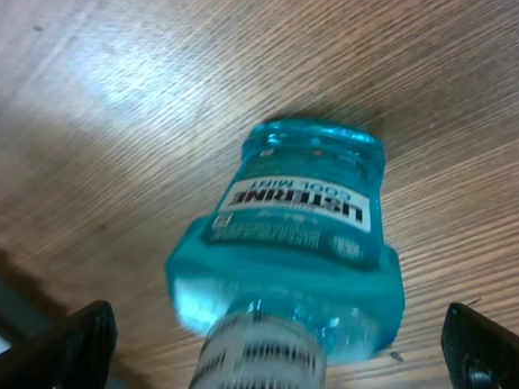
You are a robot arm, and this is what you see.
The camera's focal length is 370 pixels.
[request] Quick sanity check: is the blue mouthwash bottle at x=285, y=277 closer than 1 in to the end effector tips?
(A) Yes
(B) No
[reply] A
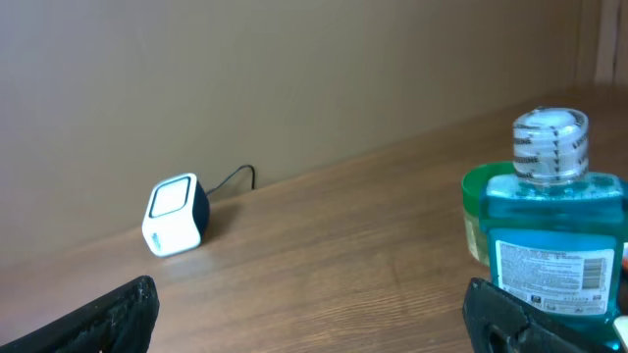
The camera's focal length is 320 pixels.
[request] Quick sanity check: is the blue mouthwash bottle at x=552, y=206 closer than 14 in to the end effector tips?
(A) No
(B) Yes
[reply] B
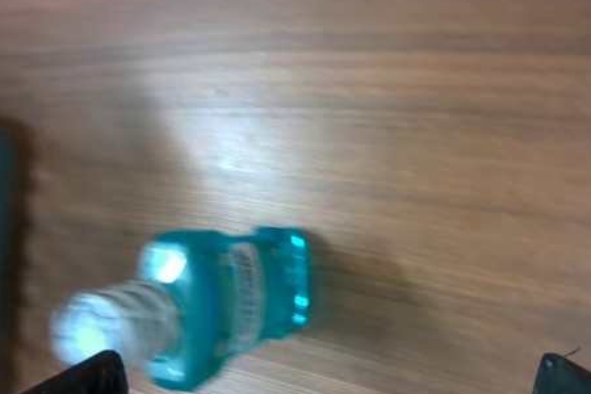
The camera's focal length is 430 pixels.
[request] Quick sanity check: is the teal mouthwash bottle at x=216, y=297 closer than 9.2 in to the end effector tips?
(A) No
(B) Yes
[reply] B
